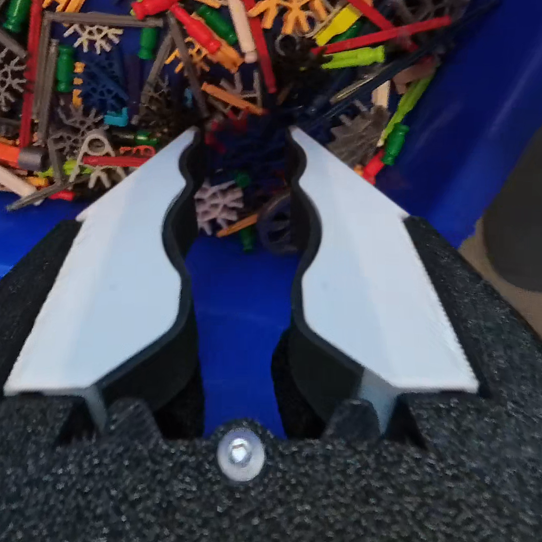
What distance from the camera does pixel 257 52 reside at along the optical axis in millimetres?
144

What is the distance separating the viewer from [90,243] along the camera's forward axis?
87mm

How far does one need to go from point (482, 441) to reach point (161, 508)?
0.04 m

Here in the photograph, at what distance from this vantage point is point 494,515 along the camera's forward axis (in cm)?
5.4

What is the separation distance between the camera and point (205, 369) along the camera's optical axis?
0.15 metres

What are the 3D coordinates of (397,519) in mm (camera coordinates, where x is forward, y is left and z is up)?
(54, -13, -25)

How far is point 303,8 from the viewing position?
5.34 inches

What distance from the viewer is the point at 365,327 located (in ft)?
0.25

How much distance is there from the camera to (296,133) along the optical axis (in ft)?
0.40

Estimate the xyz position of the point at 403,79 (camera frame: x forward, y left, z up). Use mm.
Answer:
(156, -51, 76)

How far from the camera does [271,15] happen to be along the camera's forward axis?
0.13 metres

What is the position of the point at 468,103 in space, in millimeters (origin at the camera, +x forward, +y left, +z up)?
(141, -68, 59)

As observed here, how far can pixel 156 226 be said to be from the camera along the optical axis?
91mm
